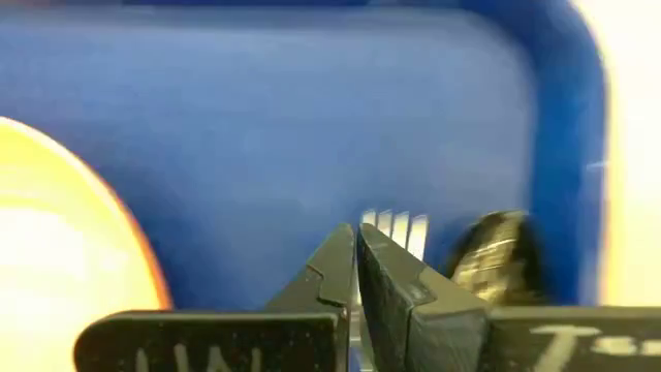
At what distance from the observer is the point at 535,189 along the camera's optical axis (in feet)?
0.467

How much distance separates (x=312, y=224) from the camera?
0.524 feet

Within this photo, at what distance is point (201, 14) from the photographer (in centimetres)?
18.5

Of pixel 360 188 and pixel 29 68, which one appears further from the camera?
pixel 29 68

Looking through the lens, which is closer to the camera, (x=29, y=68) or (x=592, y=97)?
(x=592, y=97)

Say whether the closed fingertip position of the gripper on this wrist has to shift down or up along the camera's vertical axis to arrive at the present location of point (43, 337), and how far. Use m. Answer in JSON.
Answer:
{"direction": "down", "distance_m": 0.061}

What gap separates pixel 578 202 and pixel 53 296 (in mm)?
254

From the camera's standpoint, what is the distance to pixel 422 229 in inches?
5.87

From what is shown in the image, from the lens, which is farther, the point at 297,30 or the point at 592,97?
the point at 297,30

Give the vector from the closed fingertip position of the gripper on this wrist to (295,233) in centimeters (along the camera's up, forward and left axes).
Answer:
(-0.4, 5.2, 2.7)

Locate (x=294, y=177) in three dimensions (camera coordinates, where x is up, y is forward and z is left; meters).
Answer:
(0.004, 0.165, 0.017)

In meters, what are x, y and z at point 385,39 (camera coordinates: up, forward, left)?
(0.072, 0.165, -0.027)

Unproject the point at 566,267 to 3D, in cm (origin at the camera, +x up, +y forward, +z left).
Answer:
(-3.2, 13.1, -9.3)

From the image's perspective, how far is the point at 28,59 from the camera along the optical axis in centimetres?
20.7

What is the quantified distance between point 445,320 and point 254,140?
142mm

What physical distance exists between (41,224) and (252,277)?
0.119m

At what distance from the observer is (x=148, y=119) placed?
0.186 meters

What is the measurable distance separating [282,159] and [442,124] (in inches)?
3.08

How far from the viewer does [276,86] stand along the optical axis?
0.173 metres

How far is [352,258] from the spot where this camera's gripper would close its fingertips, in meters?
0.030

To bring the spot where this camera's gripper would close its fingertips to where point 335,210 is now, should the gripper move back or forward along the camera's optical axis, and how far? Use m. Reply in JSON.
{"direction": "forward", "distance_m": 0.049}

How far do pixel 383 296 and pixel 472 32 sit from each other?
0.455ft

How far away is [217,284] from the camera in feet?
0.543

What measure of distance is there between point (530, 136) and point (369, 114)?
7.3 cm

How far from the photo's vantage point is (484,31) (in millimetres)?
156
